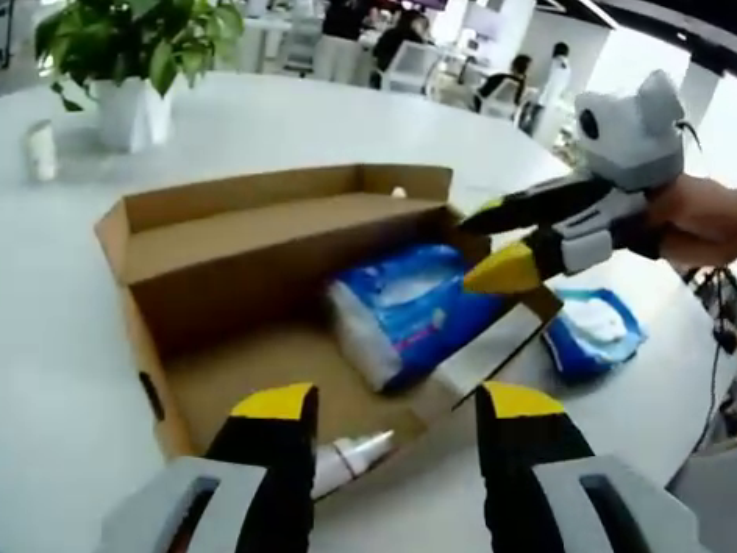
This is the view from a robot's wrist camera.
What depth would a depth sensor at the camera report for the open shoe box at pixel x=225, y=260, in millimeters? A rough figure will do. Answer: about 204 mm
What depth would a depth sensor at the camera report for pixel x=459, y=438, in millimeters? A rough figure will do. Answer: about 239 mm
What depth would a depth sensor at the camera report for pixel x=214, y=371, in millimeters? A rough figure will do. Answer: about 231 mm
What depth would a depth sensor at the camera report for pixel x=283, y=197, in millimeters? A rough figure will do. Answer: about 368 mm
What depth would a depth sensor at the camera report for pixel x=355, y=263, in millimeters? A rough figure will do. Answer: about 284 mm
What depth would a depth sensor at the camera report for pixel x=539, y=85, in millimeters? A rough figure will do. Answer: about 2745 mm
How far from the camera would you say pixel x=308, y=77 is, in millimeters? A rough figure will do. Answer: about 2630 mm
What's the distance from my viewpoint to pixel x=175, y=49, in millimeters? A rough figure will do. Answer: about 324 mm
